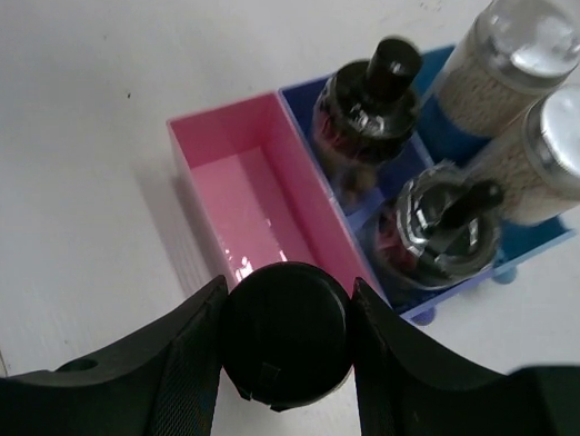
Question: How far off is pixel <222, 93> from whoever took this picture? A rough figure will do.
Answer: That's 37 cm.

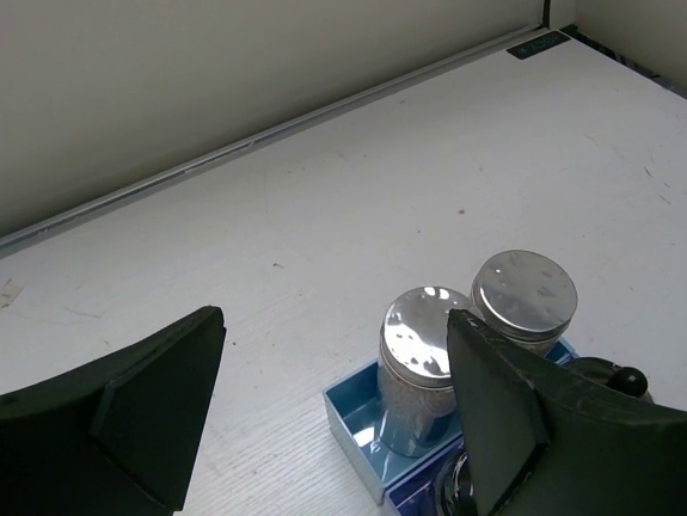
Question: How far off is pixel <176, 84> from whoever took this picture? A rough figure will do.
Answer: That's 53 cm.

